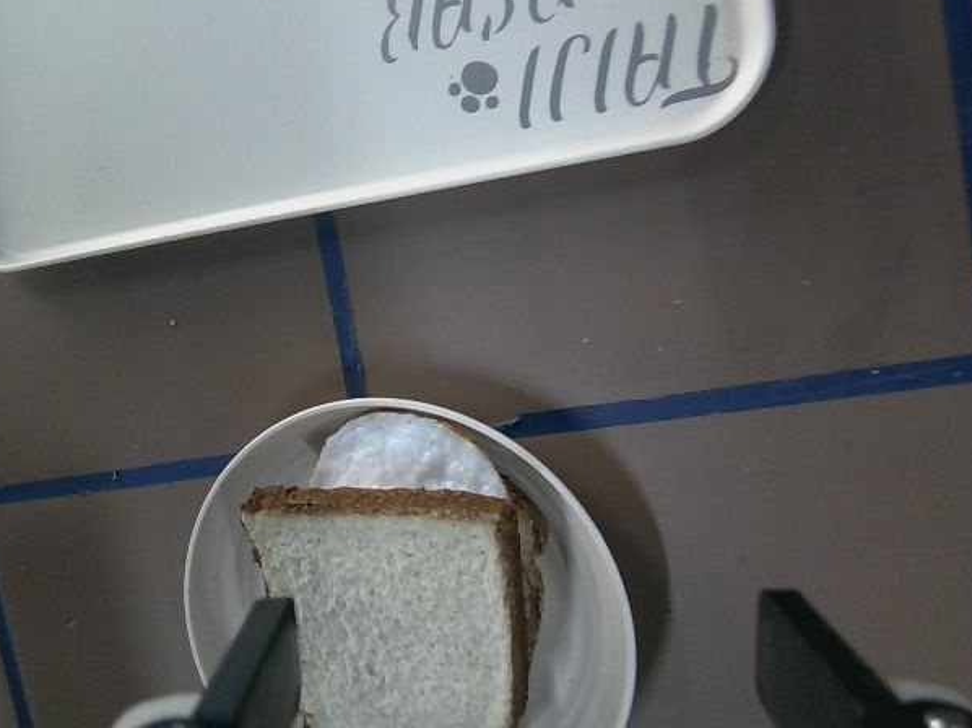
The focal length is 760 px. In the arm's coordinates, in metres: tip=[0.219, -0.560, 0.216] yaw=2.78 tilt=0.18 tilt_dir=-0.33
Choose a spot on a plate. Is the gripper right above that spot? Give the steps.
Plate: at (584, 667)
Spot straight below the gripper: (563, 429)
Error right in the image: about 0.008 m
Error up in the image: about -0.101 m
Image right, in the arm's axes = (cos(yaw), sin(yaw)) = (cos(2.78), sin(2.78)) = (-0.935, 0.354)
Image up, in the arm's axes = (-sin(yaw), cos(yaw)) = (-0.354, -0.935)
Move = error right * image right + error up * image up = 0.008 * (-0.935, 0.354) + (-0.101) * (-0.354, -0.935) = (0.028, 0.097) m
New position = tip + move = (0.219, -0.560) + (0.028, 0.097) = (0.247, -0.463) m
Distance to move = sqrt(0.028^2 + 0.097^2) = 0.101 m
Lined up (within 0.02 m)? 0.101 >= 0.02, so no
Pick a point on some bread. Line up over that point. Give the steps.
Bread: at (415, 589)
Spot straight below the gripper: (563, 429)
Error right in the image: about -0.052 m
Error up in the image: about -0.049 m
Image right, in the arm's axes = (cos(yaw), sin(yaw)) = (cos(2.78), sin(2.78)) = (-0.935, 0.354)
Image up, in the arm's axes = (-sin(yaw), cos(yaw)) = (-0.354, -0.935)
Move = error right * image right + error up * image up = -0.052 * (-0.935, 0.354) + (-0.049) * (-0.354, -0.935) = (0.066, 0.027) m
New position = tip + move = (0.219, -0.560) + (0.066, 0.027) = (0.285, -0.533) m
Distance to move = sqrt(0.066^2 + 0.027^2) = 0.071 m
Lined up to begin with (within 0.02 m)? 0.071 >= 0.02, so no
